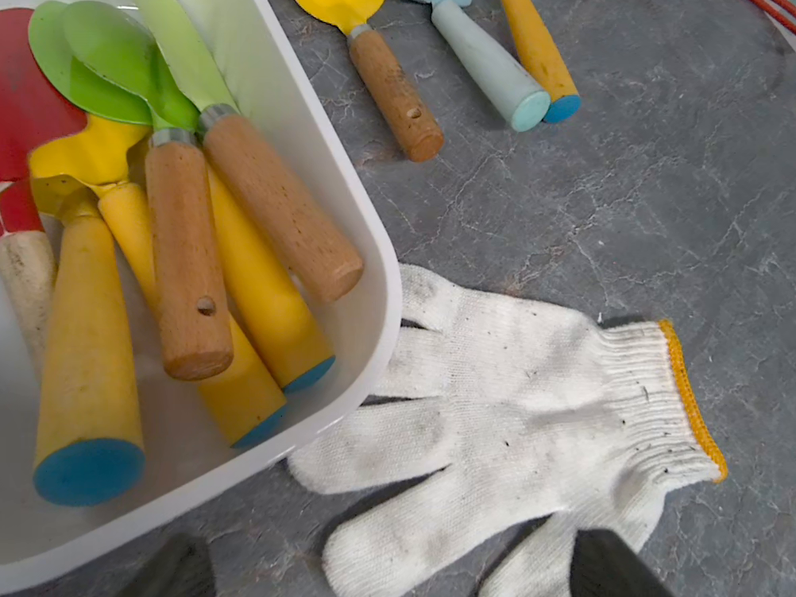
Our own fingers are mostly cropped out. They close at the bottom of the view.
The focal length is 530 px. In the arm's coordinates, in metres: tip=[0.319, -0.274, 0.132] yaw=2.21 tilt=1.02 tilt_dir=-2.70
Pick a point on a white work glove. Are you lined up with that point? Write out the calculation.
White work glove: at (513, 403)
Where the gripper would land if lowered vertically: (286, 578)
Error right in the image ≈ 0.097 m
Error up in the image ≈ 0.066 m
Image right, in the arm's axes = (cos(yaw), sin(yaw)) = (cos(2.21), sin(2.21)) = (-0.597, 0.803)
Image up, in the arm's axes = (-sin(yaw), cos(yaw)) = (-0.803, -0.597)
Move = error right × image right + error up × image up = 0.097 × (-0.597, 0.803) + 0.066 × (-0.803, -0.597) = (-0.111, 0.038) m
Goal = tip + move = (0.319, -0.274) + (-0.111, 0.038) = (0.208, -0.236) m
Length of the move = √((-0.111)² + 0.038²) = 0.117 m
Lined up (within 0.02 m)? 0.117 ≥ 0.02, so no
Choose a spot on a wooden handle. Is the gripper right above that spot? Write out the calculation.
Wooden handle: at (393, 91)
Where the gripper would land if lowered vertically: (286, 578)
Error right in the image ≈ 0.034 m
Error up in the image ≈ 0.212 m
Image right, in the arm's axes = (cos(yaw), sin(yaw)) = (cos(2.21), sin(2.21)) = (-0.597, 0.803)
Image up, in the arm's axes = (-sin(yaw), cos(yaw)) = (-0.803, -0.597)
Move = error right × image right + error up × image up = 0.034 × (-0.597, 0.803) + 0.212 × (-0.803, -0.597) = (-0.191, -0.099) m
Goal = tip + move = (0.319, -0.274) + (-0.191, -0.099) = (0.128, -0.373) m
Length of the move = √((-0.191)² + (-0.099)²) = 0.215 m
Lined up (within 0.02 m)? 0.215 ≥ 0.02, so no
